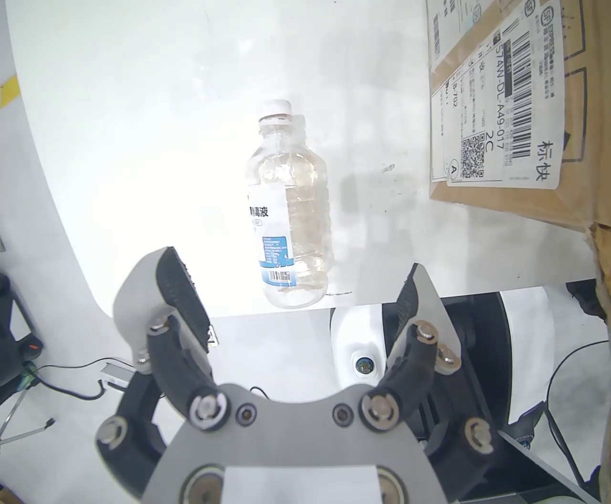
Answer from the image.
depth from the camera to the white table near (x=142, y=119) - 242 millimeters
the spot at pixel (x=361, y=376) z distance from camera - 588 millimeters
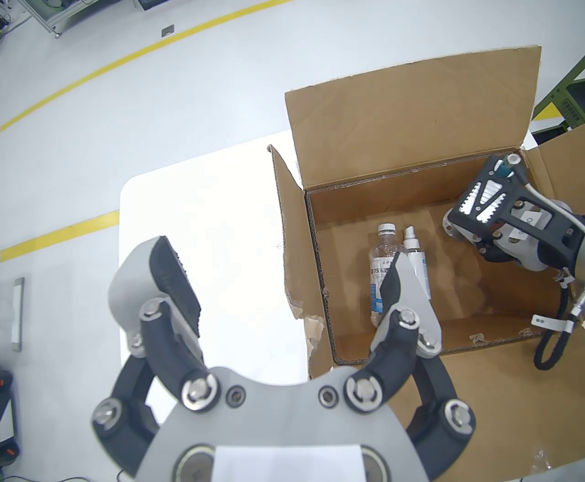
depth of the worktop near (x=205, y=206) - 519 millimeters
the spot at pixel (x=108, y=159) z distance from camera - 1416 millimeters
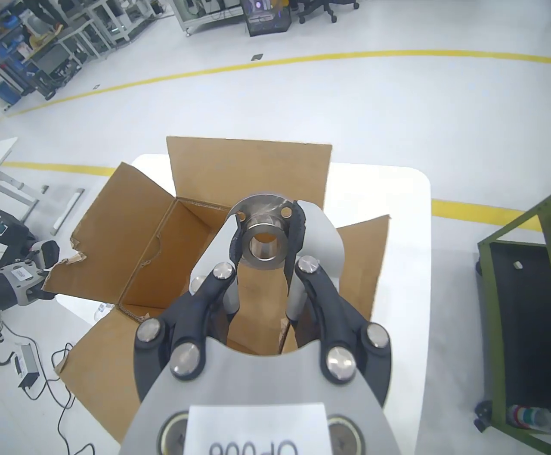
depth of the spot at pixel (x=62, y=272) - 294 millimeters
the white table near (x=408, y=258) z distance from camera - 408 millimeters
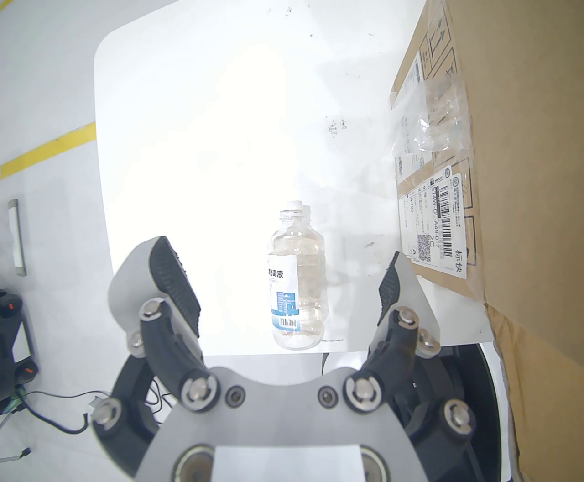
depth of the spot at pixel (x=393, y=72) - 277 millimeters
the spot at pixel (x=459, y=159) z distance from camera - 142 millimeters
